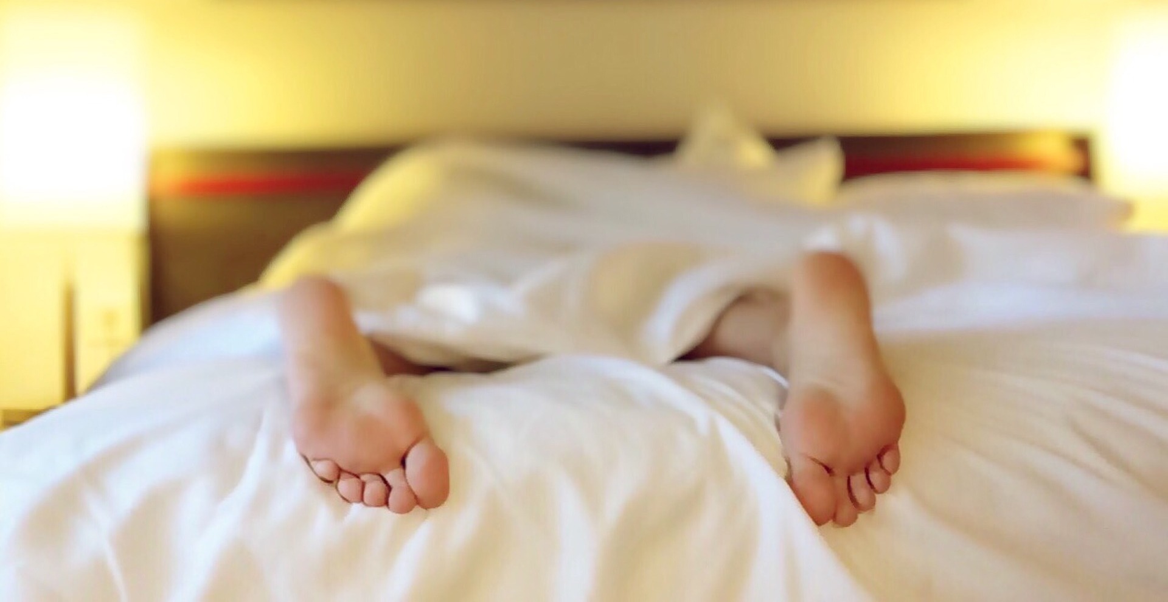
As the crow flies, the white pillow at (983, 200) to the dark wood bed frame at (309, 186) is 129 centimetres.
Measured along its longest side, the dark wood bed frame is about 184 centimetres.
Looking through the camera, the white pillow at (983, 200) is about 256 centimetres away.
